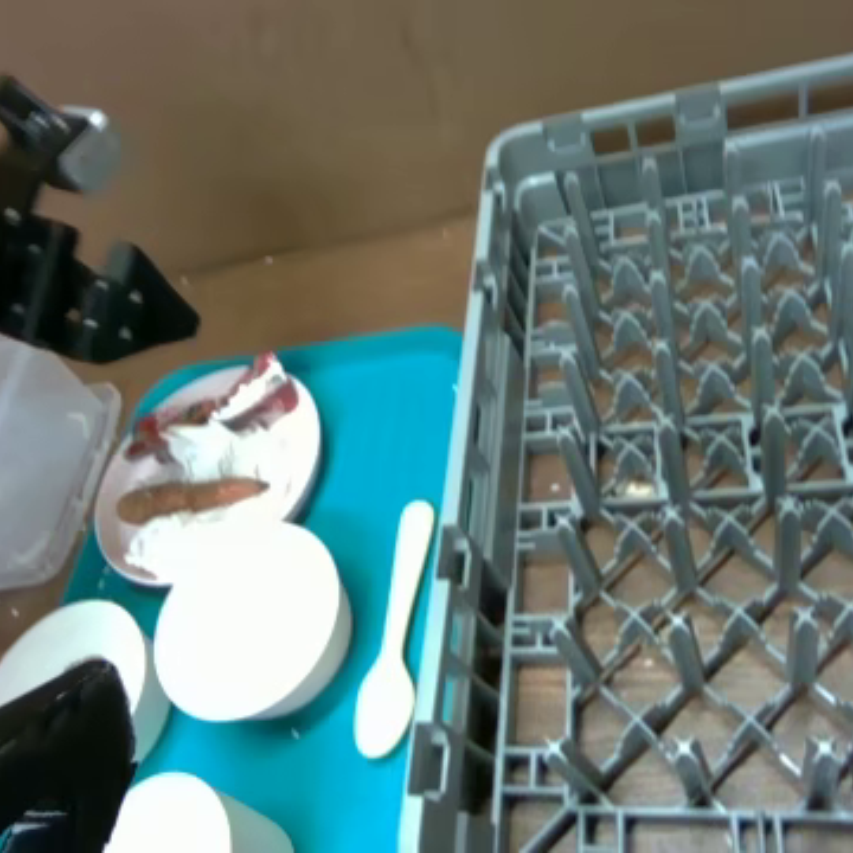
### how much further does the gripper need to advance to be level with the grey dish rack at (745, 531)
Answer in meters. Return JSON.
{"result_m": 0.285}

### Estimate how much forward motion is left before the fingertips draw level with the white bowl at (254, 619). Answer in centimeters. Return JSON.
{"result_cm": 30.7}

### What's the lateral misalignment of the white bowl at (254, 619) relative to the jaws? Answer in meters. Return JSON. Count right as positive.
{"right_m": -0.149}

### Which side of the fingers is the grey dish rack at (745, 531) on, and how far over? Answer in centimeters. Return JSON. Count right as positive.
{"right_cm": 13.5}

